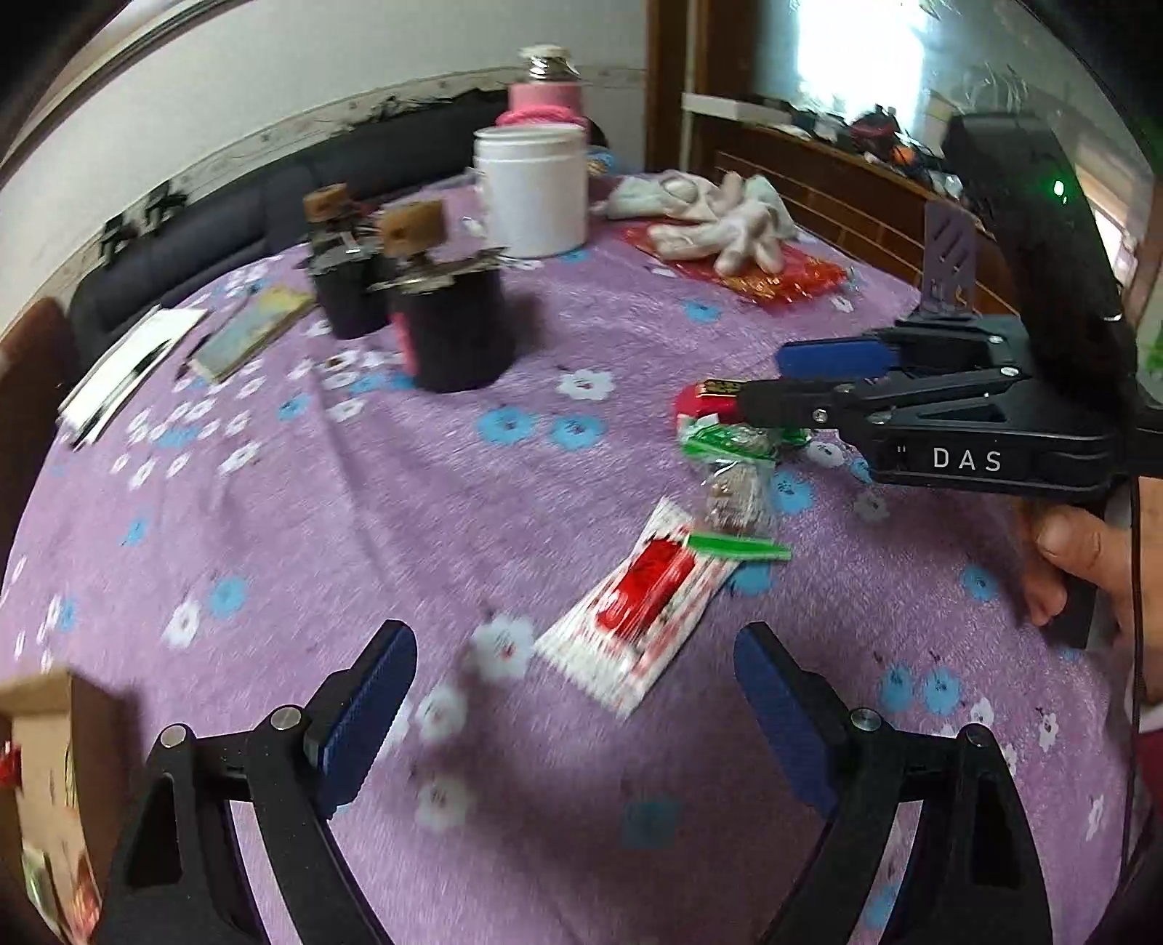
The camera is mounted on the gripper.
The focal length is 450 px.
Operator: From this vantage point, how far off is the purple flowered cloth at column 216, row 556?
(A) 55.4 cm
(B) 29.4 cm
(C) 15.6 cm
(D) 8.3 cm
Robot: C
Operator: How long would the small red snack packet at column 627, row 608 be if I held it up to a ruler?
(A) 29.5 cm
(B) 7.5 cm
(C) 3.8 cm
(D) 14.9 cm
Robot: C
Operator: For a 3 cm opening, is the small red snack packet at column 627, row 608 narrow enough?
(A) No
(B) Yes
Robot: B
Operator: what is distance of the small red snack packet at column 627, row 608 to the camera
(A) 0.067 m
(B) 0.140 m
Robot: B
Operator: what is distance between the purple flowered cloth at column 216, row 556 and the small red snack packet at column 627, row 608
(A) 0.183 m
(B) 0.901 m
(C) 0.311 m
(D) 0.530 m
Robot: A
